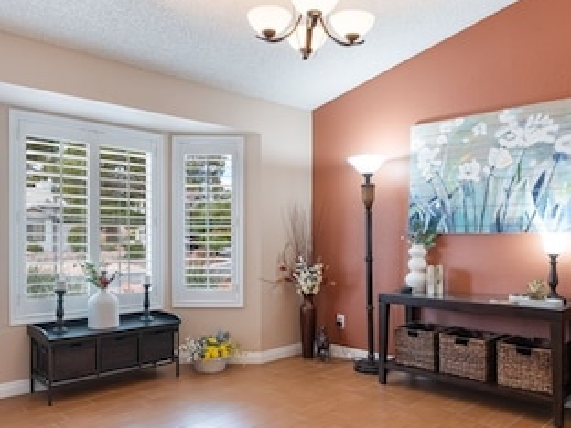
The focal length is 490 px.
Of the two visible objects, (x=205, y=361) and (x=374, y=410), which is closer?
(x=374, y=410)

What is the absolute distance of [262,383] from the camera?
13.5ft

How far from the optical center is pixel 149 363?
402 cm

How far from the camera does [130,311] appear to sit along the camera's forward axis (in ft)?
14.6

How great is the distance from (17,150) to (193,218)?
5.39 ft

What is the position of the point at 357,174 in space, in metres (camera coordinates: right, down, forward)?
(0.72, -0.38, 4.97)

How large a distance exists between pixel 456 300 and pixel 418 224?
2.96ft

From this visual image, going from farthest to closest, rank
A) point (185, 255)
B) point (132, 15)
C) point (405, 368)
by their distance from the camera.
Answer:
point (185, 255)
point (405, 368)
point (132, 15)

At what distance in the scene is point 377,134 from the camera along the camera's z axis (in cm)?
478

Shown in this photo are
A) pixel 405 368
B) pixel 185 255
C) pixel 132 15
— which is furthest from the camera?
pixel 185 255

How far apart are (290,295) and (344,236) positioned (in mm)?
845

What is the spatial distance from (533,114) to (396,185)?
4.14 feet

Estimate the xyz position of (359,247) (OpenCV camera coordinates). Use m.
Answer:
(0.73, 0.36, 4.91)

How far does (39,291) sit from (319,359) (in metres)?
2.71

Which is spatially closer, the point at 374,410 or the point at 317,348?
the point at 374,410

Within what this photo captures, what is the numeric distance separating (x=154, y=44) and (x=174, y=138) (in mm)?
1163

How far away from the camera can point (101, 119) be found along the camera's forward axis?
4234mm

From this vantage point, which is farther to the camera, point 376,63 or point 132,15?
point 376,63

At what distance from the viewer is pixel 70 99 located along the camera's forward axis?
3.69 metres

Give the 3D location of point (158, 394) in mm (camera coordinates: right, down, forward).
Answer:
(-1029, 1459, 3777)

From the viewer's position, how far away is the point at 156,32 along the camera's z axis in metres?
3.59

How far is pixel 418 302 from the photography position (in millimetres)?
3903

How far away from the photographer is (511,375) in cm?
345
